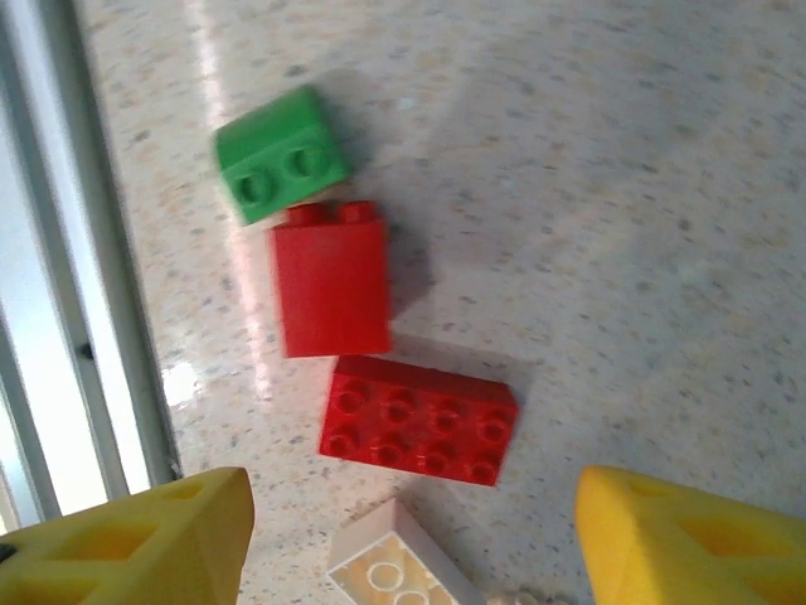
green brick visible - Yes.
red eight-stud brick pixel - (418, 419)
